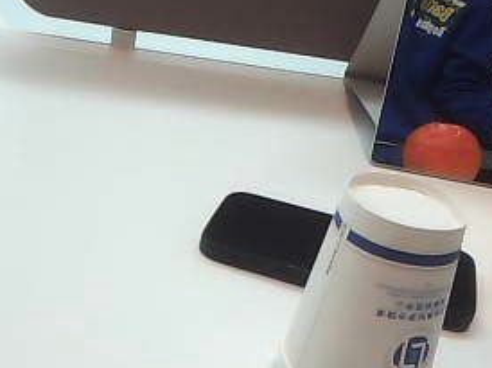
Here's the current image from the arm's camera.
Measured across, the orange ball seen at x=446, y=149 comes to 0.04 metres.
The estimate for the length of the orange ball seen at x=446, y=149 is 0.06 metres.
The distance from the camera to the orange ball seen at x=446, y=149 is 0.65 metres.
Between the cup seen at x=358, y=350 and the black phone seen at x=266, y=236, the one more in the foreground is the cup.
